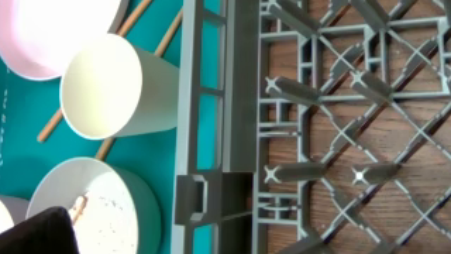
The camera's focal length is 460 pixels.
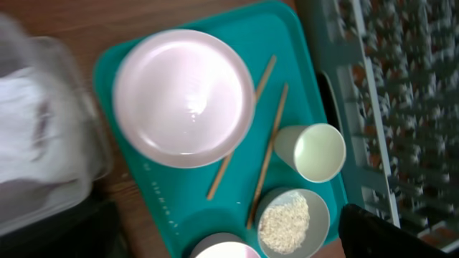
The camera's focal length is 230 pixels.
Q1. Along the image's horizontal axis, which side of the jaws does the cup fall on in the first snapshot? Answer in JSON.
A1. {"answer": "left"}

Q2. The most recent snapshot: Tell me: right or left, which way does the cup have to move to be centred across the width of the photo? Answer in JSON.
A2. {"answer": "left"}

